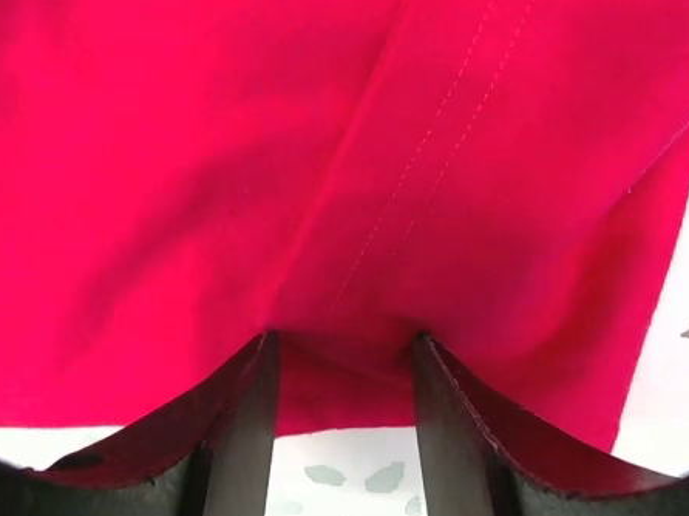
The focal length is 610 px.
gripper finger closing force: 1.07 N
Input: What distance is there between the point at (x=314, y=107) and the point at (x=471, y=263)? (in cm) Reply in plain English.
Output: As the crow flies, the point at (x=314, y=107) to the point at (x=471, y=263) is 4.9 cm.
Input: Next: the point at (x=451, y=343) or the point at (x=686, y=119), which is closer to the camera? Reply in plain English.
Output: Of the point at (x=686, y=119) and the point at (x=451, y=343), the one nearer the lens is the point at (x=686, y=119).
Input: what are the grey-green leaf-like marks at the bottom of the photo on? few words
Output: the white surface
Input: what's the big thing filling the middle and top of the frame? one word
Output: fabric
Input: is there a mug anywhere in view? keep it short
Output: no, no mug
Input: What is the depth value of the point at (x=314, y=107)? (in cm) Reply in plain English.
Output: The depth at the point at (x=314, y=107) is 13.0 cm.
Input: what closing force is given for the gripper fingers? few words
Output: 1.07 N
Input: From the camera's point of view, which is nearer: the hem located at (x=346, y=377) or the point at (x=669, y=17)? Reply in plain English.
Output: Out of the hem located at (x=346, y=377) and the point at (x=669, y=17), closest to the camera is the point at (x=669, y=17).
